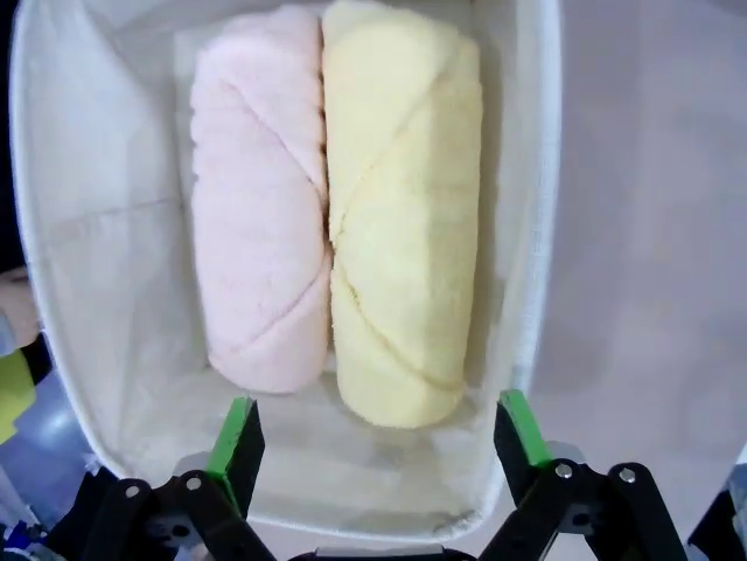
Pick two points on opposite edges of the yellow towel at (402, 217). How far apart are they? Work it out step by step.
Physical size ≈ 7.4 cm
Opposite edges: (331, 220), (479, 215)
Size in pixels = √((479 − 331)² + (220 − 215)²) = 148 px
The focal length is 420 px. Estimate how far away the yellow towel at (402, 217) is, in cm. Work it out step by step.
Depth = focal length × physical size / size in pixels = 420 × 7.4 / 148 = 21.0 cm
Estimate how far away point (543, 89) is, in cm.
11.0
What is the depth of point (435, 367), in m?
0.220
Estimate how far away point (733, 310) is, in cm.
25.0
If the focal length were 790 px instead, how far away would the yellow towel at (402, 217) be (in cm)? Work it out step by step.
Depth = focal length × physical size / size in pixels = 790 × 7.4 / 148 = 39.5 cm
